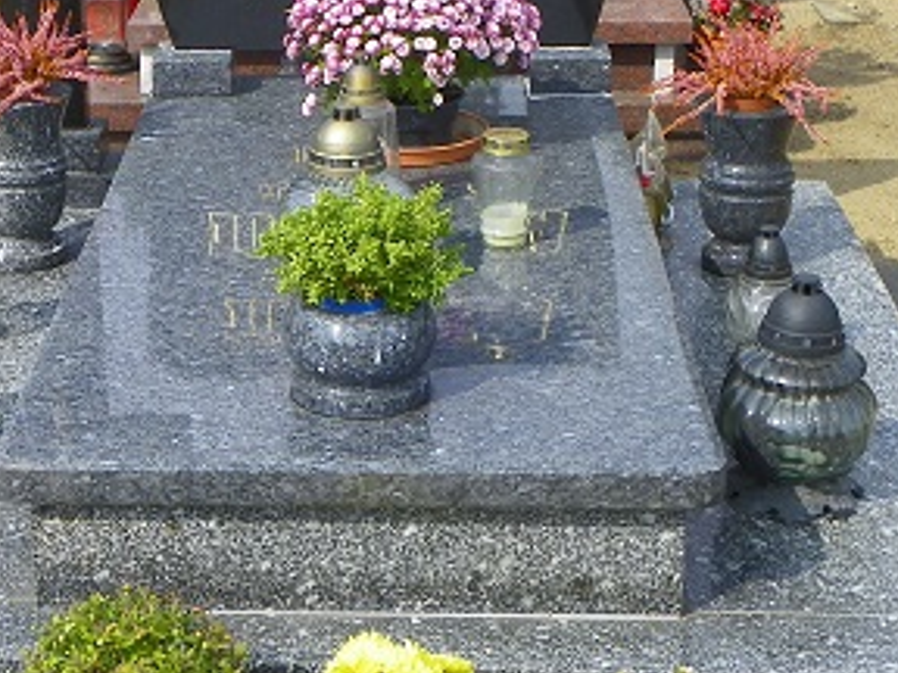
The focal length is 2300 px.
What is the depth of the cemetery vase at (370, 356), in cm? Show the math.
Edges: (287, 348), (434, 348)
Physical size: about 21.2 cm
Size in pixels = 434 - 287 = 147 px
Distance = focal length * physical size / size in pixels = 2300 * 21.2 / 147 = 331.7 cm
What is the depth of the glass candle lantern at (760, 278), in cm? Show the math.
Edges: (782, 237), (731, 337)
Physical size: about 18.6 cm
Size in pixels = sqrt((782 - 731)^2 + (337 - 237)^2) = 112 px
Distance = focal length * physical size / size in pixels = 2300 * 18.6 / 112 = 382.0 cm
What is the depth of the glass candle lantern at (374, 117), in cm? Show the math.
Edges: (346, 73), (398, 167)
Physical size: about 19.4 cm
Size in pixels = sqrt((398 - 346)^2 + (167 - 73)^2) = 107 px
Distance = focal length * physical size / size in pixels = 2300 * 19.4 / 107 = 417.0 cm
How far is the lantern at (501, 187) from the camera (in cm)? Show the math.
Edges: (506, 125), (499, 249)
Physical size: about 21.3 cm
Size in pixels = sqrt((506 - 499)^2 + (249 - 125)^2) = 124 px
Distance = focal length * physical size / size in pixels = 2300 * 21.3 / 124 = 395.1 cm
